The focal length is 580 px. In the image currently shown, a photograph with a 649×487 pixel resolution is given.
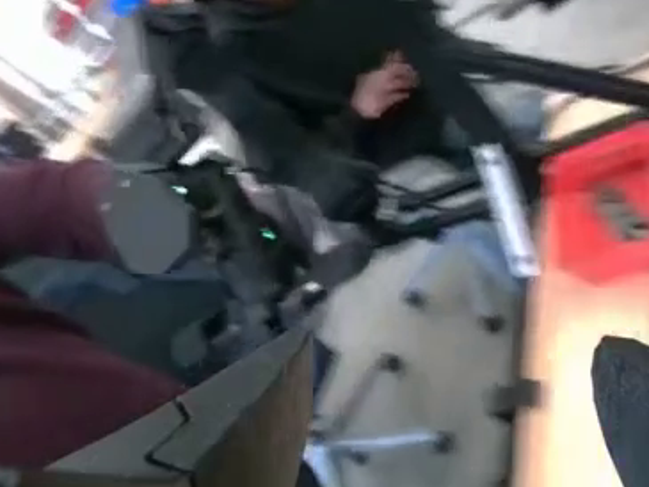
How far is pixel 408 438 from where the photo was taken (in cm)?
163.0

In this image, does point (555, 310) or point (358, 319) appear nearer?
point (555, 310)

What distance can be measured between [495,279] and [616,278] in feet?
4.16

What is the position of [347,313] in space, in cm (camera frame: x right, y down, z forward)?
(9.6, 27.7, 227.2)

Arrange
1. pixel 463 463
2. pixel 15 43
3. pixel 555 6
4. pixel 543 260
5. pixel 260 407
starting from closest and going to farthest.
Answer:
pixel 260 407
pixel 543 260
pixel 555 6
pixel 463 463
pixel 15 43

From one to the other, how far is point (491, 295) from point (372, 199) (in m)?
1.07

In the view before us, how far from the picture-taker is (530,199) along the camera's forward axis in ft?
2.14

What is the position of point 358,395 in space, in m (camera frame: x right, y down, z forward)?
(0.118, 0.514, 1.938)

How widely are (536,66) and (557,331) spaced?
26.3 cm

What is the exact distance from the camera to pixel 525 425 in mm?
523

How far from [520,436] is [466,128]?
1.064 feet

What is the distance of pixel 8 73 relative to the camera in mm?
4266

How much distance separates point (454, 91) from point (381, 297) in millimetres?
1633

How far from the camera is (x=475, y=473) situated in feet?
4.73

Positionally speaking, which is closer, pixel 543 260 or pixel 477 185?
pixel 543 260

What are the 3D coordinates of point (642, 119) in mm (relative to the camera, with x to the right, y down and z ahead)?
(339, -132, 577)

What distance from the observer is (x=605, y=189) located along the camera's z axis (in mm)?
599

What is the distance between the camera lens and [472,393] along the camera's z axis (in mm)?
1594

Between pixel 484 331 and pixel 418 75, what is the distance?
125.5 cm

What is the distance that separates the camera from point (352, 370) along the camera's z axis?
6.685ft

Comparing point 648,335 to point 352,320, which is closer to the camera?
point 648,335

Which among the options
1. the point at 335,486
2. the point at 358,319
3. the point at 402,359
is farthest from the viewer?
the point at 358,319

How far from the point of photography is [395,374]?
1.87 metres
